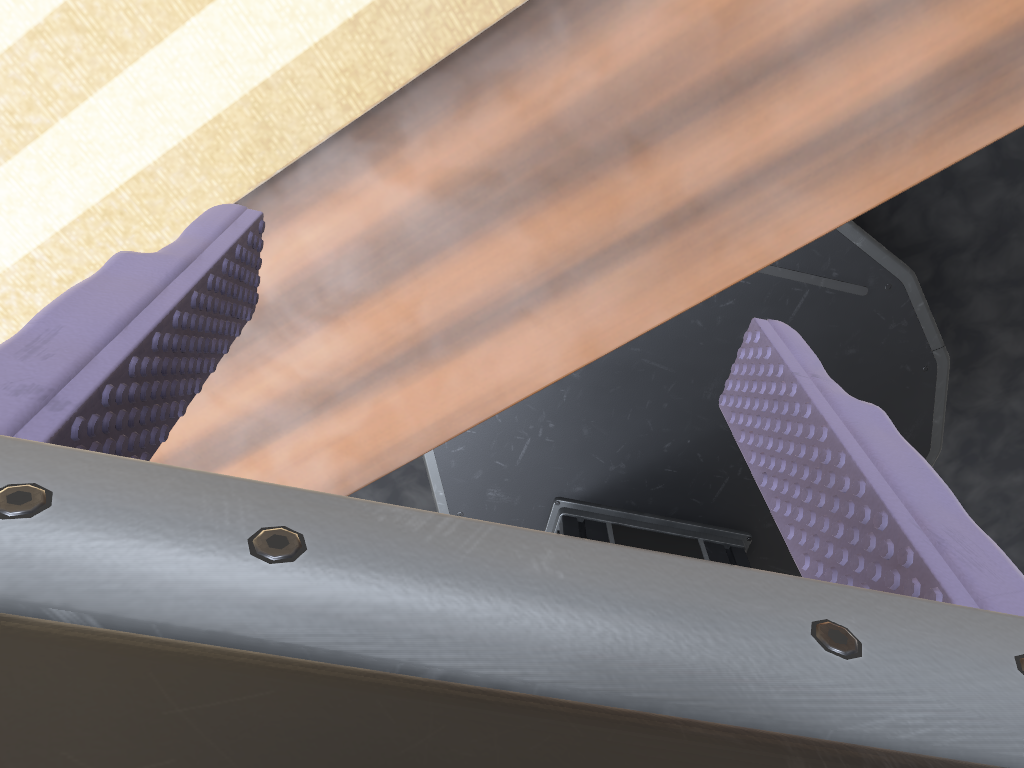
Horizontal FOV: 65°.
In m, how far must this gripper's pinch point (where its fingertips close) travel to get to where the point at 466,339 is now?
0.16

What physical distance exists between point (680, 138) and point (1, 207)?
25.5 centimetres

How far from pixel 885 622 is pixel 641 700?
0.03m

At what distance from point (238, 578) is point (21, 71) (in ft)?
0.95

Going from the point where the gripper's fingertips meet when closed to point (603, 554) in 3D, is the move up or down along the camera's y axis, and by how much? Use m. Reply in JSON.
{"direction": "down", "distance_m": 0.032}

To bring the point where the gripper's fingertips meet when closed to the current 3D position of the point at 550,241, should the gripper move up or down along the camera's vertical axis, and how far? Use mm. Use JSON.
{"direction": "up", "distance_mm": 40}

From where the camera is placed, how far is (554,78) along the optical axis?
0.29m

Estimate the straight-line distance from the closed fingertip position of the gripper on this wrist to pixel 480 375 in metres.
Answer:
0.16

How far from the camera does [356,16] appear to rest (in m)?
0.27

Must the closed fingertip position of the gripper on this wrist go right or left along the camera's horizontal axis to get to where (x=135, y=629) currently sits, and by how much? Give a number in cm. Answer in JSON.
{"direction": "left", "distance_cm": 2.5}

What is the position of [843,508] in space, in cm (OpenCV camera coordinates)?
(5.4, 2.0, 13.1)

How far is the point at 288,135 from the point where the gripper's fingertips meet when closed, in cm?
14.9

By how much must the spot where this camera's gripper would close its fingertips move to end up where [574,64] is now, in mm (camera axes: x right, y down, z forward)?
(24, -98, 104)

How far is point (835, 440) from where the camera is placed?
139 mm

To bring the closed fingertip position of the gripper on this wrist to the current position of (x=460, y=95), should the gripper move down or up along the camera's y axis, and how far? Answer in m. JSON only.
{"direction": "up", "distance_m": 0.089}

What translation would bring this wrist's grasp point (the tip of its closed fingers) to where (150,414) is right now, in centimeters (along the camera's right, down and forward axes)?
(-5.3, 2.1, -6.3)

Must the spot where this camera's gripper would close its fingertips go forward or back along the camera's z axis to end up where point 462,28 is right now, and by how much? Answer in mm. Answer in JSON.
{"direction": "forward", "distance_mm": 88}

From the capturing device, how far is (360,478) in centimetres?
37.3

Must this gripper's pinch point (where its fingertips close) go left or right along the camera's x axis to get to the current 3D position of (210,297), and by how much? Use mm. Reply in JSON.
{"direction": "left", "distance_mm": 52}

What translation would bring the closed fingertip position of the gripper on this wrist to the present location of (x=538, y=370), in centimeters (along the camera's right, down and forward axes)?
(1.3, 1.0, 16.2)
